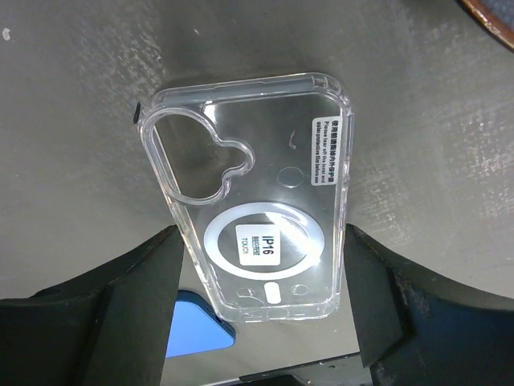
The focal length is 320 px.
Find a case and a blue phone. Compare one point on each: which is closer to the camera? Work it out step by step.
Case: pixel (249, 156), depth ~ 11.0 cm
Blue phone: pixel (198, 331), depth ~ 21.7 cm
Depths: 11.0 < 21.7
Closer to the camera: case
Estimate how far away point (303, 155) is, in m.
0.109
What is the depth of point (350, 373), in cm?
27.5
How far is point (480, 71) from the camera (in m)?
0.103
